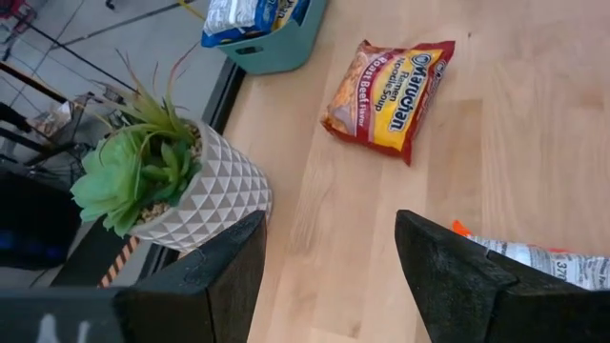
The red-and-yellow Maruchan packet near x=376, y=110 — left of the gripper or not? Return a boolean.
false

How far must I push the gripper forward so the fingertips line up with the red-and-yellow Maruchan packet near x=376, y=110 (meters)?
about 0.226m

